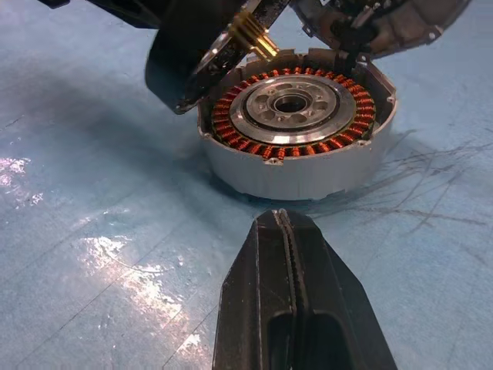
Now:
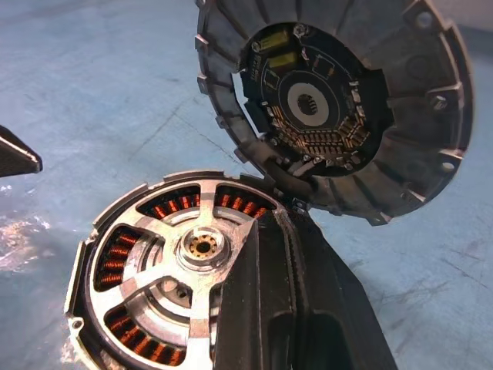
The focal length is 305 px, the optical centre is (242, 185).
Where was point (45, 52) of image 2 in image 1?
out of view
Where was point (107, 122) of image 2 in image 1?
hidden
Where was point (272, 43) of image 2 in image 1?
out of view
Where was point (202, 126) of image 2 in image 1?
hidden
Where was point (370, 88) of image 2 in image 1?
moved
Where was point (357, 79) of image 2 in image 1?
moved
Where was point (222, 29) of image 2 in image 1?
out of view
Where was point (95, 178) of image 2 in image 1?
hidden
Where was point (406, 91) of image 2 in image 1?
out of view
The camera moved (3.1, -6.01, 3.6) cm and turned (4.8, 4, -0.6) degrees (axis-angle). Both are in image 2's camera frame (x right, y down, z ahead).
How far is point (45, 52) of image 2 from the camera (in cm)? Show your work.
Same point in image 1: out of view, so can't triangulate
Estimated depth ≈ 33.1 cm
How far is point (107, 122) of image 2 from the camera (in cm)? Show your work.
Same point in image 1: hidden, so can't triangulate
Estimated depth ≈ 24.2 cm
